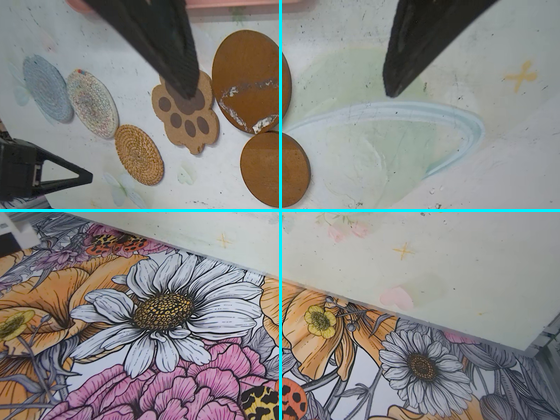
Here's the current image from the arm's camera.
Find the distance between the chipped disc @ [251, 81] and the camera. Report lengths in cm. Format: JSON {"result_cm": 30.4}
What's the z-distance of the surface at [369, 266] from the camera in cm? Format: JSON {"result_cm": 37.6}
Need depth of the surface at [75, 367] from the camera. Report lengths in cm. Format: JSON {"result_cm": 36.6}
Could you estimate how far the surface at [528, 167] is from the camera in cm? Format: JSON {"result_cm": 24.1}
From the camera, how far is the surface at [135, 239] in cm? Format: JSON {"result_cm": 62.2}
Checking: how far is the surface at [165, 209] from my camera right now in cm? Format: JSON {"result_cm": 50.7}
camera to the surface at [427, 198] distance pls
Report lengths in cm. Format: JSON {"result_cm": 29.5}
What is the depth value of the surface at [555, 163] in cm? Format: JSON {"result_cm": 23.1}
